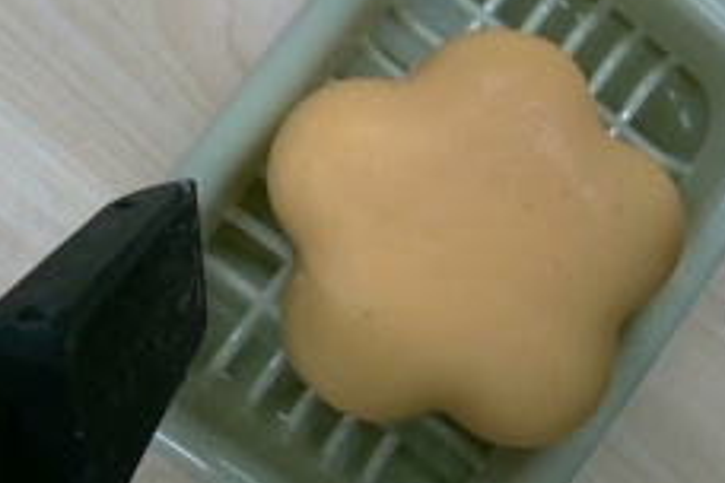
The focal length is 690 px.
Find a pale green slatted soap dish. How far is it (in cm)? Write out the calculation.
Pixel: (717, 61)
Edge pixels: (253, 74), (649, 367)
Span in pixels = sqrt((649 - 253)^2 + (367 - 74)^2) = 493 px
Real span: about 8.8 cm
Distance = focal length * real span / span in pixels = 690 * 8.8 / 493 = 12.3 cm
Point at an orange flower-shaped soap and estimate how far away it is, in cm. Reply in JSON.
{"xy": [475, 233], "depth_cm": 10.4}
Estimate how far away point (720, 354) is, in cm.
15.9
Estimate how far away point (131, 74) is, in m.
0.142
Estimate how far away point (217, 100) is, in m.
0.144
